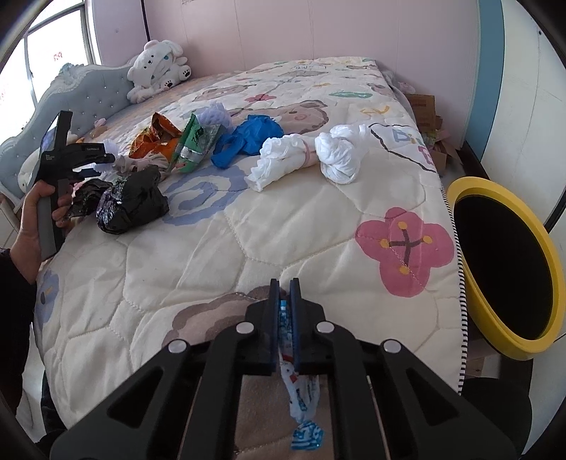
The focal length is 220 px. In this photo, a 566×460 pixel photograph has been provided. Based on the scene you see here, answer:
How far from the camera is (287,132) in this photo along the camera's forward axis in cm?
29.5

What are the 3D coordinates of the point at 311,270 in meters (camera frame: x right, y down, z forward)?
(0.017, 0.027, 0.138)

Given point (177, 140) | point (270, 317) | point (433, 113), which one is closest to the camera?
point (270, 317)

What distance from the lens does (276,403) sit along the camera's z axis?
3.13 inches

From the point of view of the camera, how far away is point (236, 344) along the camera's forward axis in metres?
0.07

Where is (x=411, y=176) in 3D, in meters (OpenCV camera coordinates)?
(0.143, -0.060, 0.209)

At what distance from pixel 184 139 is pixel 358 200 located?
0.676ft

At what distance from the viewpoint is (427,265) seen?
13.6cm

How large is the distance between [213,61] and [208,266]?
83.82 inches

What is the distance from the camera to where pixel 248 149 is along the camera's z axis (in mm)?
242

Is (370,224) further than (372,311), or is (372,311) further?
(370,224)

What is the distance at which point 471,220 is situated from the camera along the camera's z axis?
25.3 cm

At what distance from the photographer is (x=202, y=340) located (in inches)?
4.05

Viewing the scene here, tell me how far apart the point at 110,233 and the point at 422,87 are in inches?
68.80

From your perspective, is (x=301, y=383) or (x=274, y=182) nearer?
(x=301, y=383)

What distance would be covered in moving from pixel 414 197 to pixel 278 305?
170 millimetres

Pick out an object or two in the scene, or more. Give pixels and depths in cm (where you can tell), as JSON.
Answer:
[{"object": "blue glove", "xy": [251, 138], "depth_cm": 24.1}, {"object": "green packet", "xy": [195, 142], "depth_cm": 22.6}, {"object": "blue-and-white snack wrapper", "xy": [301, 389], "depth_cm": 8.2}, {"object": "yellow-rimmed bin", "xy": [471, 184]}]

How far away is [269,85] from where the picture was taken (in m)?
0.60
